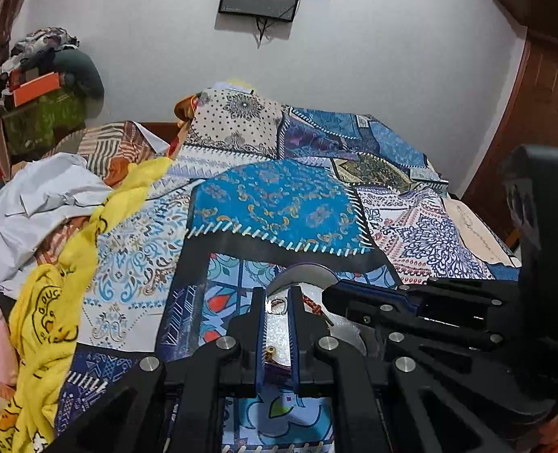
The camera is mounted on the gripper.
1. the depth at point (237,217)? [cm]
around 26.2 centimetres
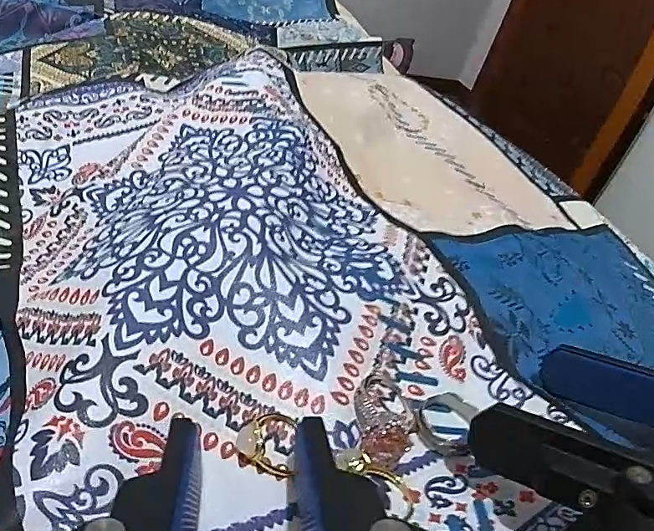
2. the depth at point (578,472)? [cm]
around 10.5 centimetres
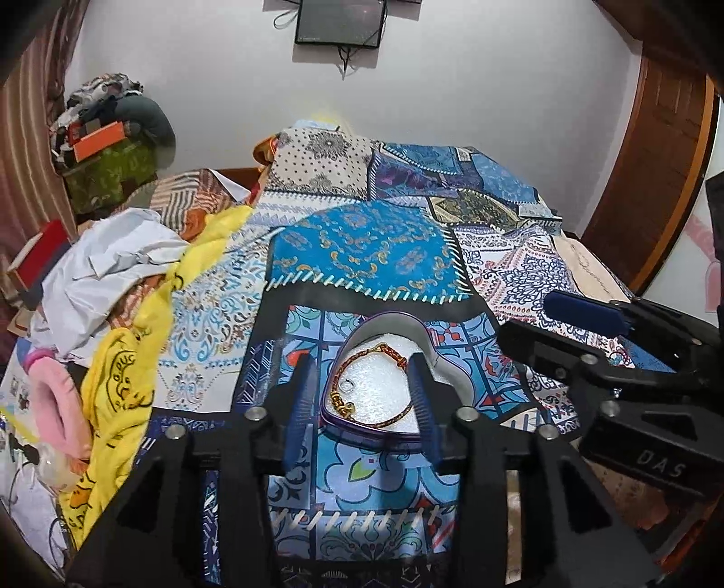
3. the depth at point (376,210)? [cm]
around 41.8 centimetres
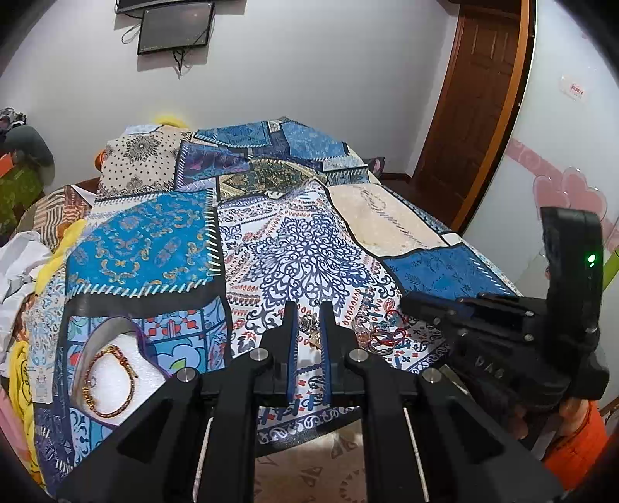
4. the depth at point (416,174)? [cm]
around 208.2 centimetres
